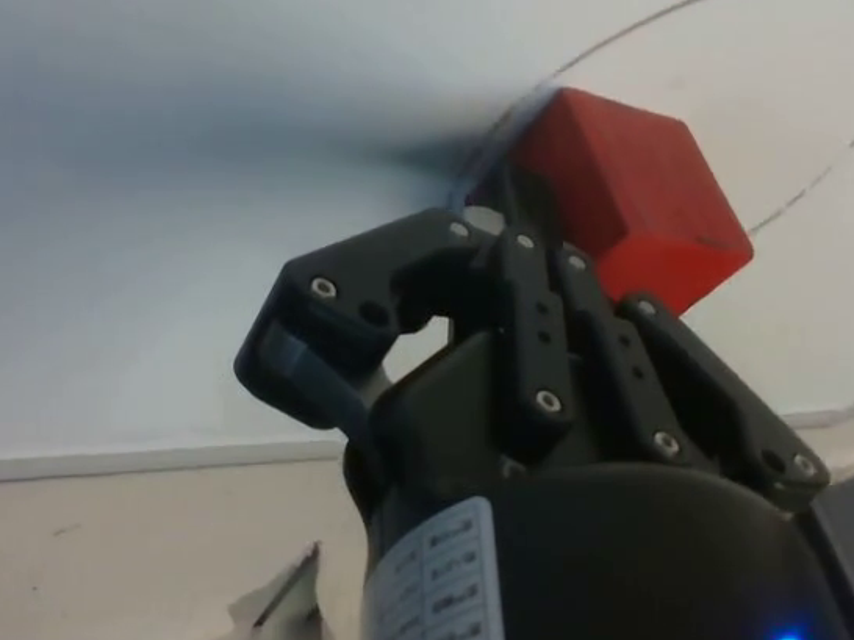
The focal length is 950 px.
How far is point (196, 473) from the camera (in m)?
0.43
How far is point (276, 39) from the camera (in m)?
0.22
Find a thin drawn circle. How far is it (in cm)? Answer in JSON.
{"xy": [810, 88], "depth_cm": 28.7}
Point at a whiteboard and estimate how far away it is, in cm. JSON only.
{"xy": [124, 182], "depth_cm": 25.3}
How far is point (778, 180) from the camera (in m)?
0.33
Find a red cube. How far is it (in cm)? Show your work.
Position in the image: (631, 188)
Edges: (559, 93), (708, 292)
Apparent size = √((708 - 559)² + (292 - 93)²) = 249 px
Real size ≈ 6.6 cm
Depth = focal length · real size / apparent size = 950 · 6.6 / 249 = 25.2 cm
